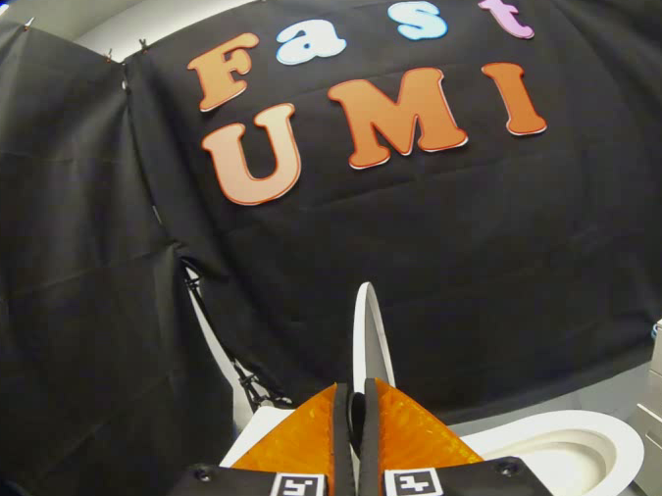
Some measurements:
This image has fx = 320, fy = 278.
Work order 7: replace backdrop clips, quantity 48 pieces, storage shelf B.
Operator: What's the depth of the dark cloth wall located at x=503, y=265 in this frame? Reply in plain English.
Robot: Roughly 96.4 cm from the viewpoint.
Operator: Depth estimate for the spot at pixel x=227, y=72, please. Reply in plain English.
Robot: Roughly 98.0 cm.
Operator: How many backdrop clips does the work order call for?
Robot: The work order calls for 48 pieces.
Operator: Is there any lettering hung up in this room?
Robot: Yes, there is.
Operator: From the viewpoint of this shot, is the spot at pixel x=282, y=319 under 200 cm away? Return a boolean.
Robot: true
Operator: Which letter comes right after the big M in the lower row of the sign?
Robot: The letter I is just to the right of the M.
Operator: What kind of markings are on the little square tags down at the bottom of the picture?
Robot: They have blocky black-and-white patterns, like printed marker codes.
